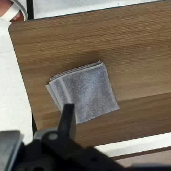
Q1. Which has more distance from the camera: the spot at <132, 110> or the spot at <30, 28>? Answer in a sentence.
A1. The spot at <132, 110> is the more distant one.

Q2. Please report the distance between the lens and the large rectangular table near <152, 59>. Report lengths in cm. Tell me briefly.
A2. Somewhere near 69.8 centimeters.

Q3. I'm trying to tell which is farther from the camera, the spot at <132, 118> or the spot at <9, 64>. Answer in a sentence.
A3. That would be the spot at <9, 64>.

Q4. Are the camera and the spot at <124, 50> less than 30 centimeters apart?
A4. no

